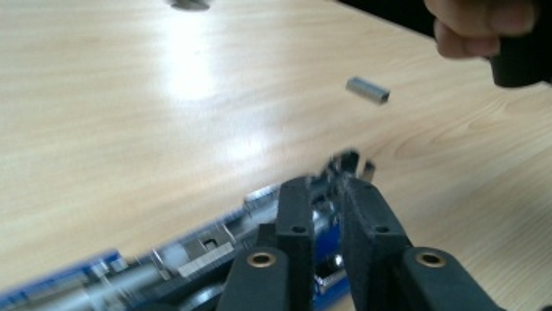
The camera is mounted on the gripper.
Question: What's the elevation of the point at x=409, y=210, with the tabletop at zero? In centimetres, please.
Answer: 0.0 cm

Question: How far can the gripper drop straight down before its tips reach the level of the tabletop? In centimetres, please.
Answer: 4.2 cm

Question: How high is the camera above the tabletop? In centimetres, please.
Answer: 12.0 cm

